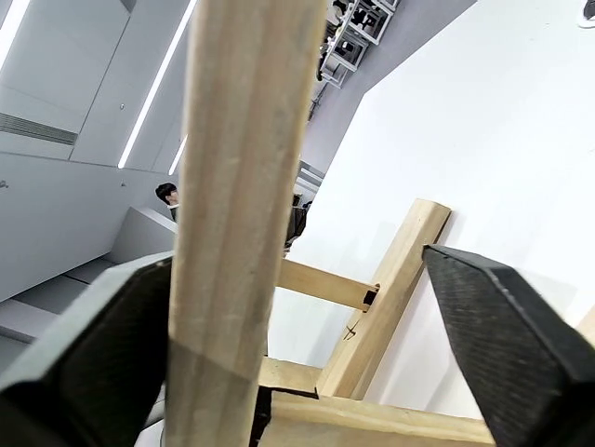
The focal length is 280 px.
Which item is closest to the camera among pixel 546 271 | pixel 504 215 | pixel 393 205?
pixel 546 271

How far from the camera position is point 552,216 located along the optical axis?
17.4cm

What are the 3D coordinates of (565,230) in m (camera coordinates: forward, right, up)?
(0.164, 0.149, 0.004)

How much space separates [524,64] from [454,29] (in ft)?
0.805

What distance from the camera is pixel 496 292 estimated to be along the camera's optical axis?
0.062 metres

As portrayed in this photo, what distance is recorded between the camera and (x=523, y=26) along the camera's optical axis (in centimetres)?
27.8

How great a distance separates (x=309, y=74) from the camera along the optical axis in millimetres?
47

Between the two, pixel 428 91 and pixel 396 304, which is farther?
pixel 428 91

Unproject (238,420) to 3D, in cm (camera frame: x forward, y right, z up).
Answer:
(6.7, -1.7, -4.3)

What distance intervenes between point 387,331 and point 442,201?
0.456 feet

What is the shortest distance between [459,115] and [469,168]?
0.305 ft

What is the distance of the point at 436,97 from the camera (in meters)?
0.395

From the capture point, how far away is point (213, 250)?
5.4 centimetres

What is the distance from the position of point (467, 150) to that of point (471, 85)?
103mm

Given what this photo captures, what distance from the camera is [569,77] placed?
203 mm

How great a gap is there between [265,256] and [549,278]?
0.181 m

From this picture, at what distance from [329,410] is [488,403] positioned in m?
0.051

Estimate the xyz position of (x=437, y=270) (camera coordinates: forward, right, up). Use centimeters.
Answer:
(9.0, 4.1, -1.0)

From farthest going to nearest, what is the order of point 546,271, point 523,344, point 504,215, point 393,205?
point 393,205 → point 504,215 → point 546,271 → point 523,344

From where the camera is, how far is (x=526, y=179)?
0.667 feet

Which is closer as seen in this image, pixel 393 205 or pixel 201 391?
pixel 201 391

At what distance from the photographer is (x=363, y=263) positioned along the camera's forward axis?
38.7 cm

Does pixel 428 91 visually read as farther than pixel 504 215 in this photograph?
Yes
